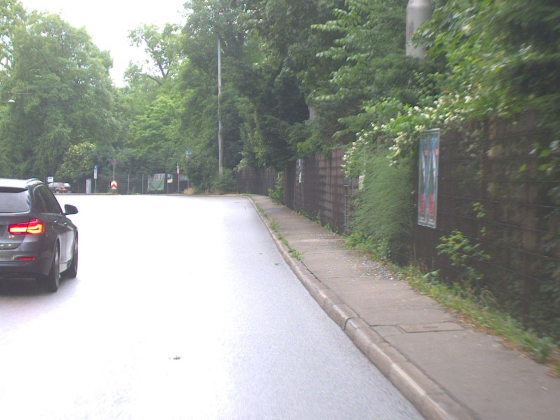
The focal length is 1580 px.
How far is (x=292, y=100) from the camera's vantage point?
2205 inches

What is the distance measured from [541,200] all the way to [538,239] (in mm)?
331

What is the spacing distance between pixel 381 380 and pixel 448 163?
769 centimetres

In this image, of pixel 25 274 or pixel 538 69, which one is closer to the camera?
pixel 538 69

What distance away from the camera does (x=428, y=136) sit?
2042cm

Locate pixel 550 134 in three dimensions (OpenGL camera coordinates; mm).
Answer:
(2262, 627, -13323)

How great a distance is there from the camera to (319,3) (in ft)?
127

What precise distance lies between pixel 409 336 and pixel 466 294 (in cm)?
275

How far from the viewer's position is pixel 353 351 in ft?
45.1

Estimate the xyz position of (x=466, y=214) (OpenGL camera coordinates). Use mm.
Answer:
(2073, -55, -17731)

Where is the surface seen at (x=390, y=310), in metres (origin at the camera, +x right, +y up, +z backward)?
(1.12, -1.01, -16.09)

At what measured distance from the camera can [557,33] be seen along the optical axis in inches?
448

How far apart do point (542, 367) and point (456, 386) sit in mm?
908

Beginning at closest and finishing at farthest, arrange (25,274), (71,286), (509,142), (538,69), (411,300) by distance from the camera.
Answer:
(538,69) → (509,142) → (411,300) → (25,274) → (71,286)

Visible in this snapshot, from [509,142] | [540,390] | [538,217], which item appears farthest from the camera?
[509,142]

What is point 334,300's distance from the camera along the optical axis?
18459 millimetres

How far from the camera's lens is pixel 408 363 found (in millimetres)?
11941

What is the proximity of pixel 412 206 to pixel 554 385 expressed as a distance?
11.0 meters

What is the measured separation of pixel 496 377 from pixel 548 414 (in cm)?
158

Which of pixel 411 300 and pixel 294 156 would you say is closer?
pixel 411 300

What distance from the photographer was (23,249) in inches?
733

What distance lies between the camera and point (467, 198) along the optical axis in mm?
17690

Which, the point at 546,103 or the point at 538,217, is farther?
the point at 538,217
